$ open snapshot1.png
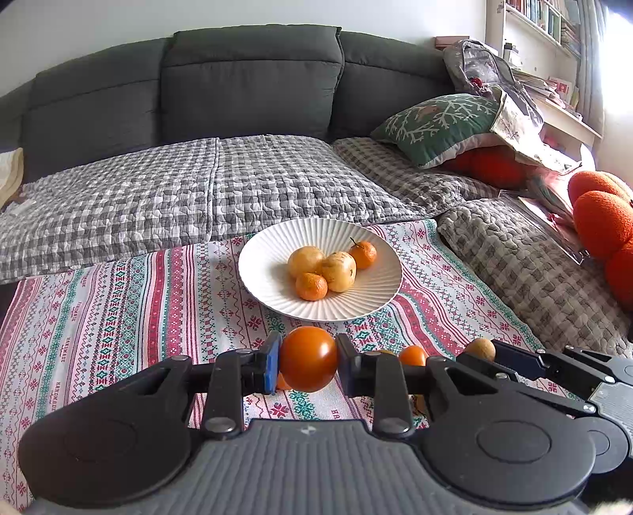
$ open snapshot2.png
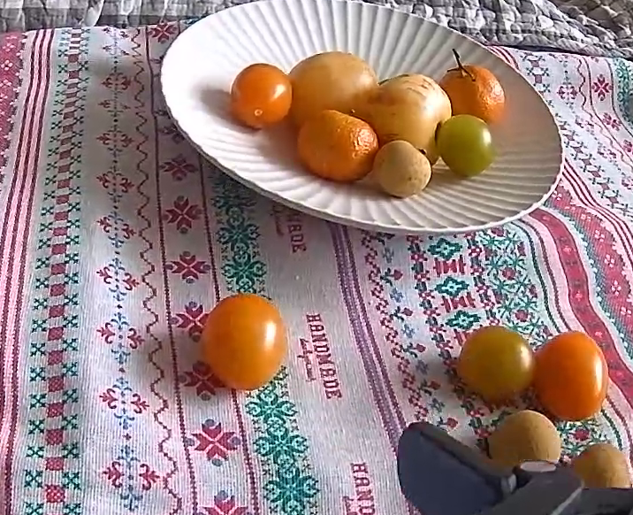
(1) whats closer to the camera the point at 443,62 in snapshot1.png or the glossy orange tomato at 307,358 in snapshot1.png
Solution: glossy orange tomato at 307,358 in snapshot1.png
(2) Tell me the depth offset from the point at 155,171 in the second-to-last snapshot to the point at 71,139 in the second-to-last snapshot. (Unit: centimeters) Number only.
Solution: 10.0
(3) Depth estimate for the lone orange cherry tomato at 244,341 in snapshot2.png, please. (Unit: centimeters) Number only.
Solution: 23.6
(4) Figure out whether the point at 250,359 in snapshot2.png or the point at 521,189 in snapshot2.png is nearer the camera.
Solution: point at 250,359 in snapshot2.png
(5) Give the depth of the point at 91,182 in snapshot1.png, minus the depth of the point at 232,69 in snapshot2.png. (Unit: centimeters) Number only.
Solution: 20.9
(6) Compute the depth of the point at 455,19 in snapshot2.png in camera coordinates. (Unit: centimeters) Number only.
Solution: 45.3
